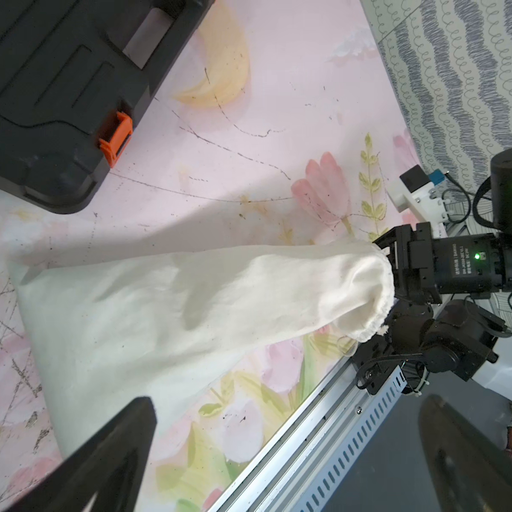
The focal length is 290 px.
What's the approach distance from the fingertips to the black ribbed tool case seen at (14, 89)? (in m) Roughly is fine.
0.16
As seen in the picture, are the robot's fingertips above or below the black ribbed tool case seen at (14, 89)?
below
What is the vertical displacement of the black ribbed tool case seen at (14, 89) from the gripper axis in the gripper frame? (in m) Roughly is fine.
0.09 up
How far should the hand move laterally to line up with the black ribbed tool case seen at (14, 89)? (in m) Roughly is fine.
0.19 to the left
